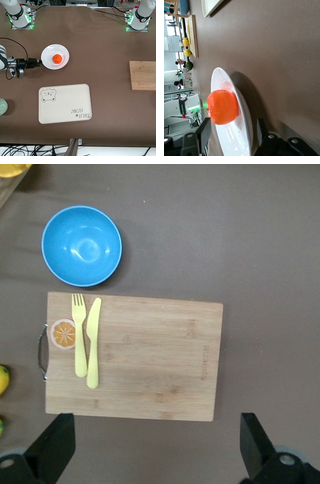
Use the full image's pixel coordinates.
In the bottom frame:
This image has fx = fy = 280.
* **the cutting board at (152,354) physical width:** 12.9 inches.
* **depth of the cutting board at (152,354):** 21.3 inches.
